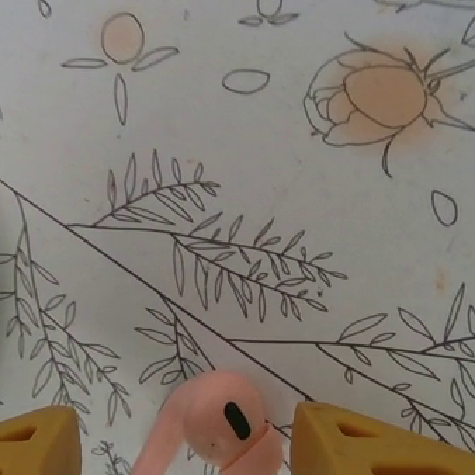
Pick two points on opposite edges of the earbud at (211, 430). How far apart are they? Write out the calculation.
Physical span ~ 2.5 cm
Edge pixels: (153, 430), (278, 431)
Apparent span = sqrt((278 - 153)**2 + (431 - 430)**2) = 125 px
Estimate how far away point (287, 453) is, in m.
0.10
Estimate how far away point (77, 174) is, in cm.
11.3
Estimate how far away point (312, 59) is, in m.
0.09
